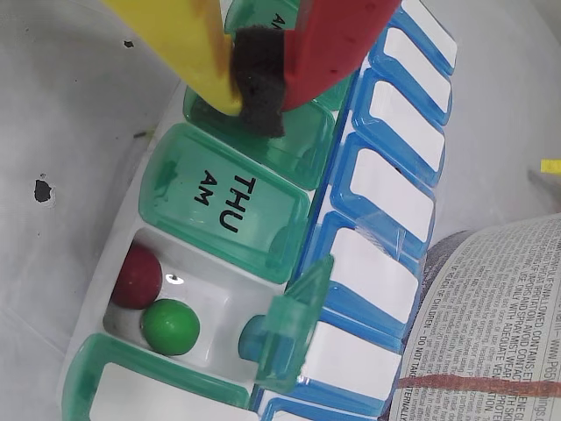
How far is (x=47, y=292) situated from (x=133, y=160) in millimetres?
94

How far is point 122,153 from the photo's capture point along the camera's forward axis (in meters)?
0.143

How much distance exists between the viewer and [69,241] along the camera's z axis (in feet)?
0.434

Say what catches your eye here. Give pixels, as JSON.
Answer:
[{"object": "red ball", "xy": [136, 276]}]

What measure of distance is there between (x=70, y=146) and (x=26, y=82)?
0.158 ft

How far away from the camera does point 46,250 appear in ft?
0.423

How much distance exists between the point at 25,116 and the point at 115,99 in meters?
0.052

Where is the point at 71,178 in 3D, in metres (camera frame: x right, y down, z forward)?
(-0.127, -0.020, 0.135)

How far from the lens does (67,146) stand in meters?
0.135

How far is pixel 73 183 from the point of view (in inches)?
5.30

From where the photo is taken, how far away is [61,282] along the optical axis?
0.130 meters

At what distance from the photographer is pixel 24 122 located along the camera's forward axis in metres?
0.129

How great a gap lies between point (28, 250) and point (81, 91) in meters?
0.104

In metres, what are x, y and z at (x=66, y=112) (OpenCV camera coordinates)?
(-0.133, -0.062, 0.136)

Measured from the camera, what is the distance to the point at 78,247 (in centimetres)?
13.3
